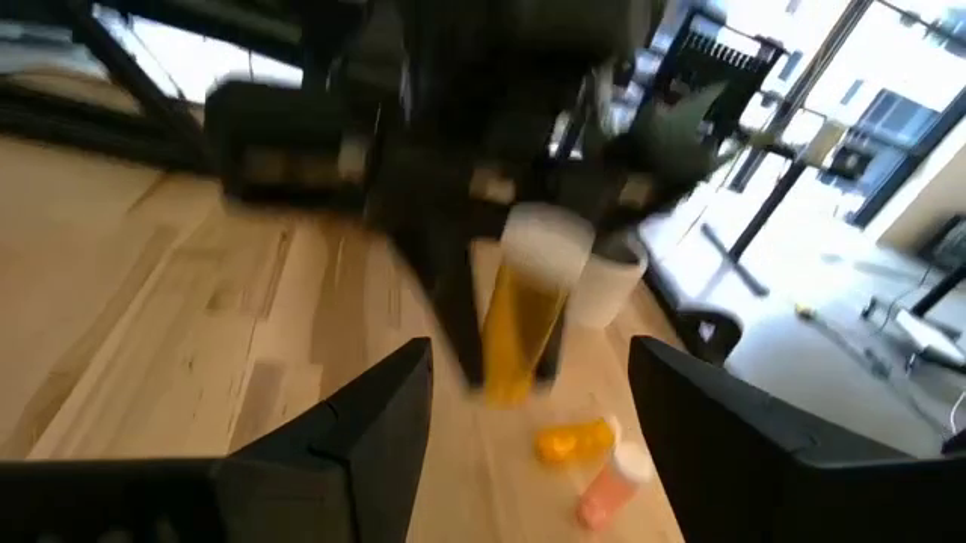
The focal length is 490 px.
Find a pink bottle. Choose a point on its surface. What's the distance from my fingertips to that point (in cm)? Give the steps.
Where the fingertips would meet: at (540, 355), depth ≈ 10.9 cm
Pink bottle: at (625, 472), depth ≈ 28.7 cm
Ahead = object depth - fingertip depth = 28.7 - 10.9 = 17.8 cm
Right of the fingertips ≈ 6.7 cm
Down from the fingertips ≈ 10.0 cm
Total distance = √(ahead² + right² + down²) = √(17.8² + 6.7² + 10.0²) = 21.5 cm
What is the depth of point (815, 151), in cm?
252.9
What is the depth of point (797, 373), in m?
2.320
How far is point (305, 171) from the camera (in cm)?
16.1
